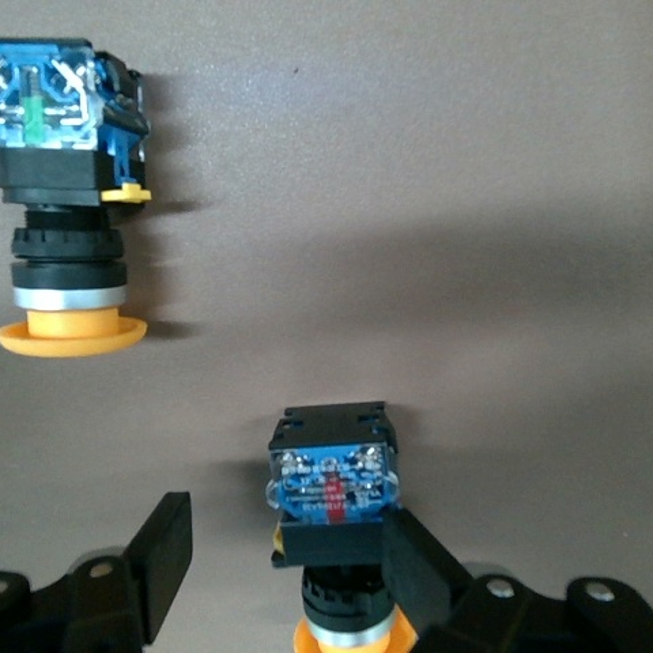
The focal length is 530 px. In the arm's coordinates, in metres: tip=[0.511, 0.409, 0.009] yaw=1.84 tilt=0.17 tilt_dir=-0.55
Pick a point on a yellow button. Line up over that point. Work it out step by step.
Yellow button: pixel (331, 504)
Where the gripper would land: (293, 520)
Gap right in the picture ≈ 0.014 m
Gap up in the picture ≈ 0.017 m
Picture right, in the arm's axes = (cos(yaw), sin(yaw)) = (cos(1.84), sin(1.84)) = (-0.266, 0.964)
Picture up, in the arm's axes = (-sin(yaw), cos(yaw)) = (-0.964, -0.266)
Move = gap right × picture right + gap up × picture up = 0.014 × (-0.266, 0.964) + 0.017 × (-0.964, -0.266) = (-0.020, 0.009) m
Target = tip + move = (0.511, 0.409) + (-0.020, 0.009) = (0.491, 0.418) m
Distance to move = √((-0.020)² + 0.009²) = 0.022 m
Lined up before the move (within 0.02 m)? 0.022 ≥ 0.02, so no
